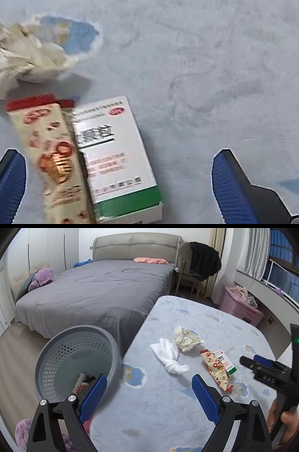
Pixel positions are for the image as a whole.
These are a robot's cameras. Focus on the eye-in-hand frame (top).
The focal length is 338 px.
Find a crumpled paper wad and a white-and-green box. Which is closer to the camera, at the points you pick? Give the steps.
Crumpled paper wad: at (15, 56), depth ≈ 24.6 cm
White-and-green box: at (122, 160), depth ≈ 19.1 cm
Comparison: 19.1 < 24.6
Closer to the camera: white-and-green box
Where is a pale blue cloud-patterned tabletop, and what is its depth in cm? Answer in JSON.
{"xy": [254, 45], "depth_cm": 27.9}
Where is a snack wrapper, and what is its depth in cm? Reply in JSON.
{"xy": [64, 188], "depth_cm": 17.6}
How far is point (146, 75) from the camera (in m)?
0.268
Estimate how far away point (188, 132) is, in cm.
23.1
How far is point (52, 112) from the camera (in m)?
0.212
